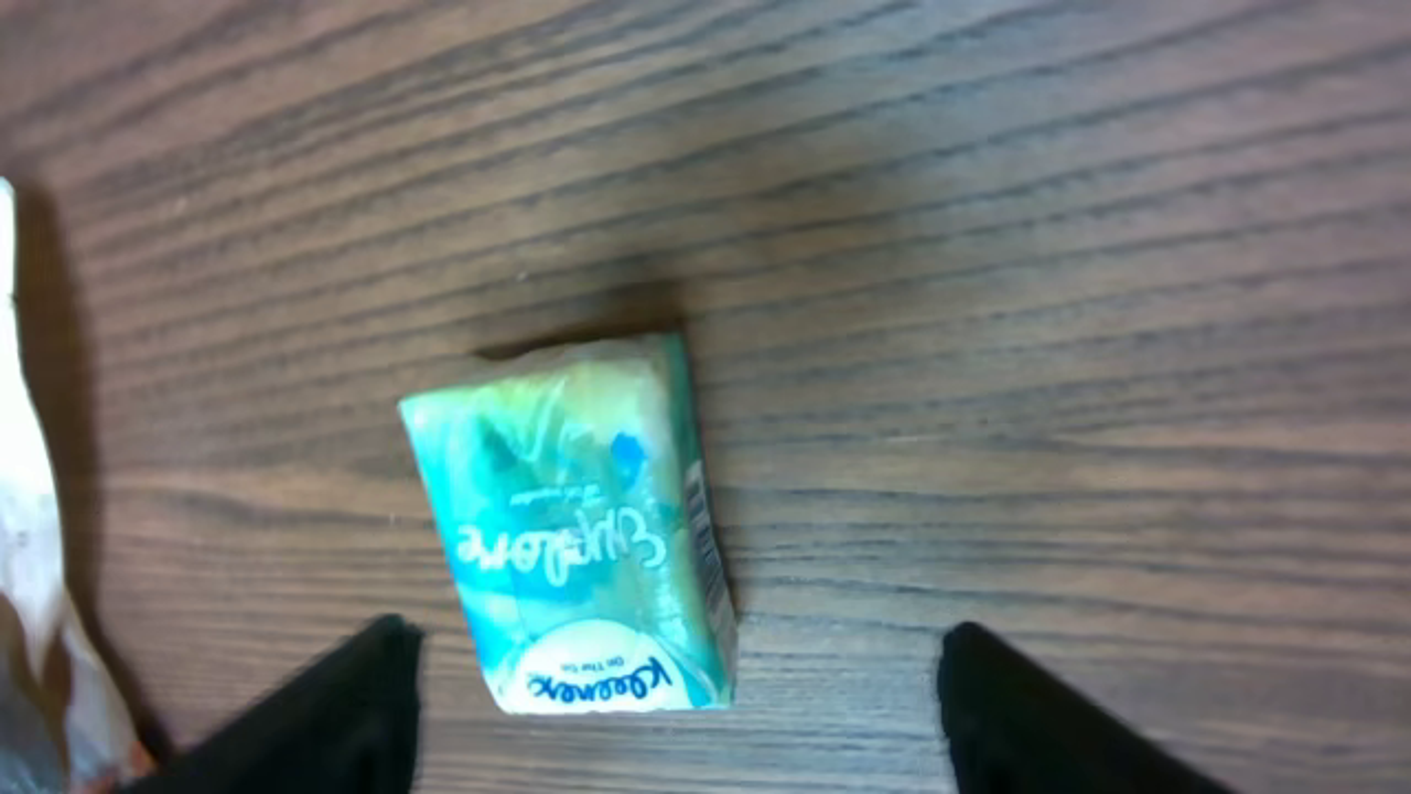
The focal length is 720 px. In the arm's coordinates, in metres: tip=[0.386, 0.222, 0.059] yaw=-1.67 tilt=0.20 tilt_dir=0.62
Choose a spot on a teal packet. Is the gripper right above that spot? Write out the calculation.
Teal packet: at (556, 444)
Where the gripper would land: (739, 475)
Gap right in the image ≈ -0.032 m
Gap up in the image ≈ 0.015 m
Image right, in the arm's axes = (cos(yaw), sin(yaw)) = (cos(-1.67), sin(-1.67)) = (-0.099, -0.995)
Image up, in the arm's axes = (-sin(yaw), cos(yaw)) = (0.995, -0.099)
Move = gap right × image right + gap up × image up = -0.032 × (-0.099, -0.995) + 0.015 × (0.995, -0.099) = (0.018, 0.030) m
Goal = tip + move = (0.386, 0.222) + (0.018, 0.030) = (0.404, 0.252) m
Distance to move = √(0.018² + 0.030²) = 0.035 m
Lined up (within 0.02 m)? 0.035 ≥ 0.02, so no
